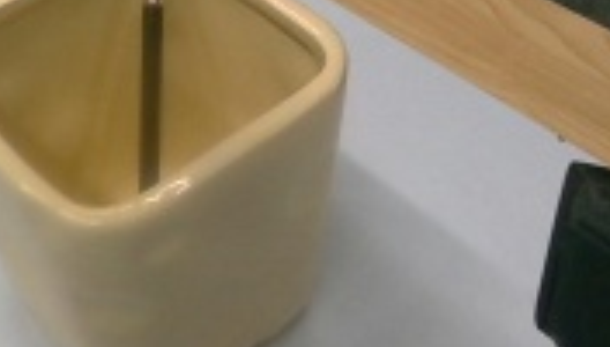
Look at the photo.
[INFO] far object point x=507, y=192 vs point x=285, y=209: Point x=507, y=192.
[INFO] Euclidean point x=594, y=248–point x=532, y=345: 0.18 meters.
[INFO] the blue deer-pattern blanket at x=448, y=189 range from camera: Not in the image.
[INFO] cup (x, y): x=154, y=255
